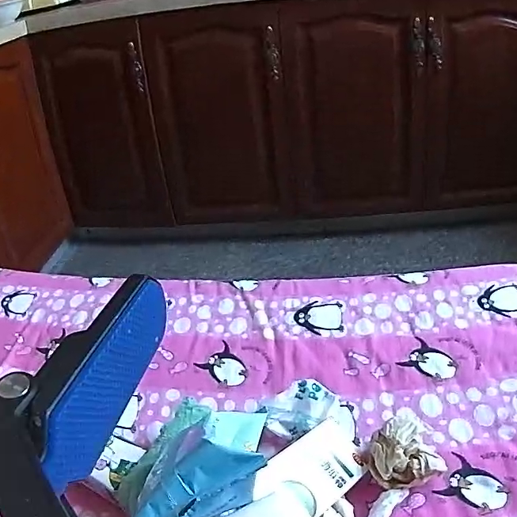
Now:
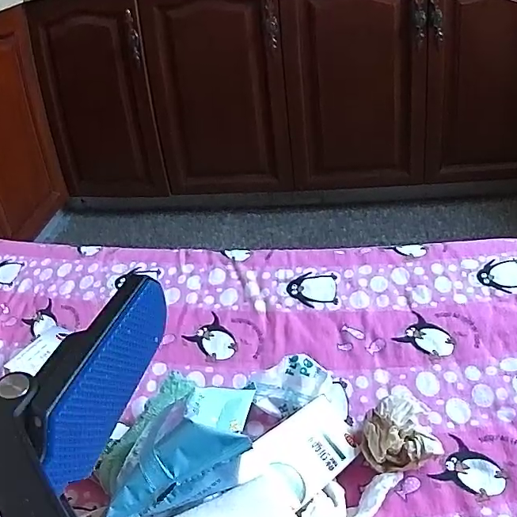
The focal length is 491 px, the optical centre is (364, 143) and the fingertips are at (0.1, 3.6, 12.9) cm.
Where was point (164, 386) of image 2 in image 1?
[178, 411]
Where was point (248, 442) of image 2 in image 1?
[264, 459]
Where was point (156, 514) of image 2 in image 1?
out of view
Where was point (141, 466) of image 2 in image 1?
[162, 485]
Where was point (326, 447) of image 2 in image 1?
[335, 466]
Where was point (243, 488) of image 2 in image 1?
[257, 504]
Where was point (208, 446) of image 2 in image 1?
[226, 464]
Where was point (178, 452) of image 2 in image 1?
[197, 470]
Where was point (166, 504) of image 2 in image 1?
out of view
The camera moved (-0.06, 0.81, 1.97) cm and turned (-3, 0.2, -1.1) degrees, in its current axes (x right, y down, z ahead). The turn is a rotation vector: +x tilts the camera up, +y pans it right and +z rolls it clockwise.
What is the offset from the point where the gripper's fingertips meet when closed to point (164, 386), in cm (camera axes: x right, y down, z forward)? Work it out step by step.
Match in image 1: (178, 411)
Lens distortion: too large to triangulate
Estimated depth: about 30.3 cm
Right of the camera: about -14.5 cm
Down from the camera: about 17.6 cm
From the fingertips = (right, down, depth) - fingertips = (-14.5, 17.6, 30.3) - (0.1, 3.6, 12.9) = (-14.6, 14.0, 17.4) cm
Between the fingers? no
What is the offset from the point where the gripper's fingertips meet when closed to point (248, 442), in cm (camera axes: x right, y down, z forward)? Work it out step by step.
Match in image 1: (264, 459)
Lens distortion: too large to triangulate
Estimated depth: about 18.2 cm
Right of the camera: about -5.0 cm
Down from the camera: about 13.1 cm
From the fingertips = (right, down, depth) - fingertips = (-5.0, 13.1, 18.2) - (0.1, 3.6, 12.9) = (-5.1, 9.5, 5.3) cm
Between the fingers? no
